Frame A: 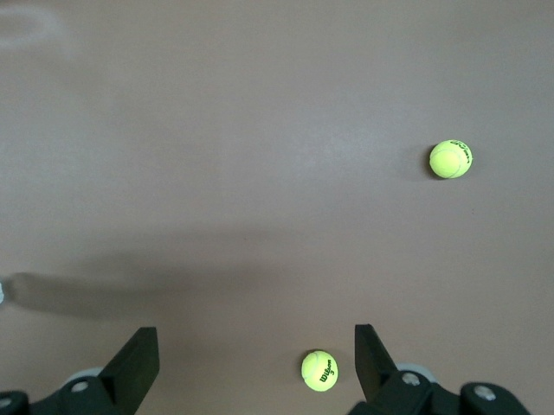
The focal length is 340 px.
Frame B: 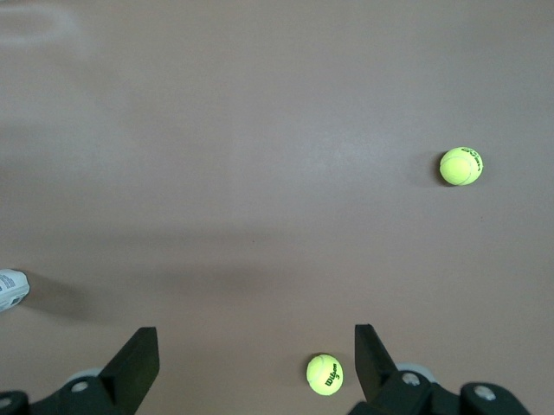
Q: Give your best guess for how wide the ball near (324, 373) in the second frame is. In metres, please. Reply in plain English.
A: That'd be about 0.068 meters.
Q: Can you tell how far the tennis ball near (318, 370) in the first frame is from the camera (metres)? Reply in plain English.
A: The tennis ball near (318, 370) in the first frame sits about 0.604 meters away.
